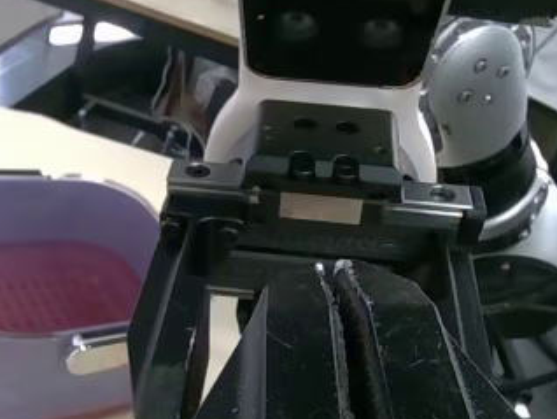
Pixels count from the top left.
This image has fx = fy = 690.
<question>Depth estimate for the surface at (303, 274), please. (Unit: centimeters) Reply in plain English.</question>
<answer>The surface at (303, 274) is at a depth of 8.3 cm.</answer>
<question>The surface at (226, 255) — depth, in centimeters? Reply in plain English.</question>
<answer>The range from the camera to the surface at (226, 255) is 15.3 cm.</answer>
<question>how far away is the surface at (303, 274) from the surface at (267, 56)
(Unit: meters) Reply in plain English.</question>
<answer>The estimated distance from the surface at (303, 274) to the surface at (267, 56) is 0.087 m.</answer>
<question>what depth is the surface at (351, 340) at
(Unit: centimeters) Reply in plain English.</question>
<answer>Measured from the camera, the surface at (351, 340) is 7.4 cm away.</answer>
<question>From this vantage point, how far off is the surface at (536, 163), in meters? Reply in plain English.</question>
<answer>Looking through the camera, the surface at (536, 163) is about 0.298 m away.</answer>
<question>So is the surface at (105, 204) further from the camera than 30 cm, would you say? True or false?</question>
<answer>true</answer>
